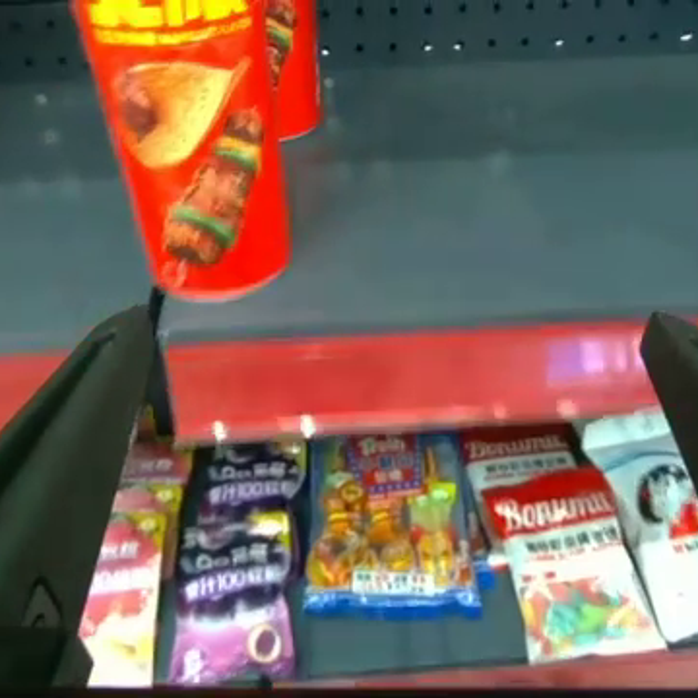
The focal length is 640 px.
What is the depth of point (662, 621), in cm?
58.5
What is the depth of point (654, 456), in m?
0.66
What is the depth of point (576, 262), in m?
0.29
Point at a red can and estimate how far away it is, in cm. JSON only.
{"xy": [175, 49], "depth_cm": 21.2}
